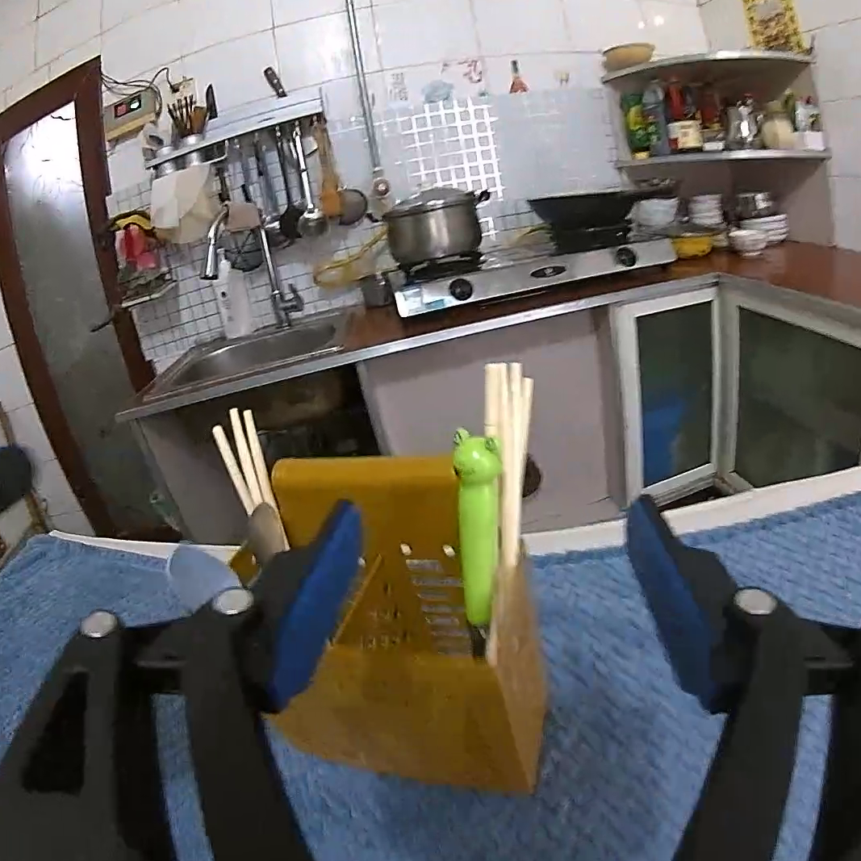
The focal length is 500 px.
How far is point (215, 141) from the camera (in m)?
1.20
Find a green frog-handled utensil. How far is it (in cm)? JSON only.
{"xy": [476, 528], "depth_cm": 18.3}
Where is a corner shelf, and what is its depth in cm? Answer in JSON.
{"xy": [725, 109], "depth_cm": 136.8}
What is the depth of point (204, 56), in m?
1.18
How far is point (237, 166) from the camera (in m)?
1.30
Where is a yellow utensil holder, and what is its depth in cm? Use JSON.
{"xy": [422, 658], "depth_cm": 15.7}
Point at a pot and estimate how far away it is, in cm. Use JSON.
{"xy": [434, 230], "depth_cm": 116.1}
